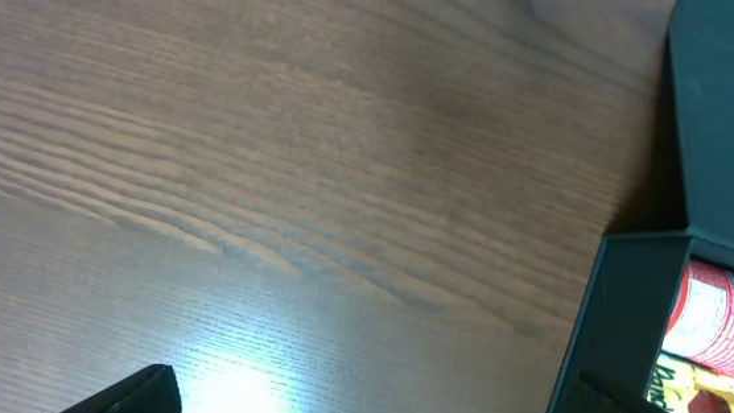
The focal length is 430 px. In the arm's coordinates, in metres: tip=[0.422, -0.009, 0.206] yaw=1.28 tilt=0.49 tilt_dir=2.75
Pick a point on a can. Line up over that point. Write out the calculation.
Can: pixel (728, 327)
Going straight down, the gripper lands at: (351, 294)
Gap right in the picture ≈ 0.216 m
Gap up in the picture ≈ -0.011 m
Picture right, in the arm's axes = (cos(yaw), sin(yaw)) = (cos(1.28), sin(1.28)) = (0.287, 0.958)
Picture up, in the arm's axes = (-sin(yaw), cos(yaw)) = (-0.958, 0.287)
Move = gap right × picture right + gap up × picture up = 0.216 × (0.287, 0.958) + (-0.011) × (-0.958, 0.287) = (0.073, 0.204) m
Target = tip + move = (0.422, -0.009) + (0.073, 0.204) = (0.495, 0.195) m
Distance to move = √(0.073² + 0.204²) = 0.217 m
Lined up before moving (within 0.02 m)? 0.217 ≥ 0.02, so no
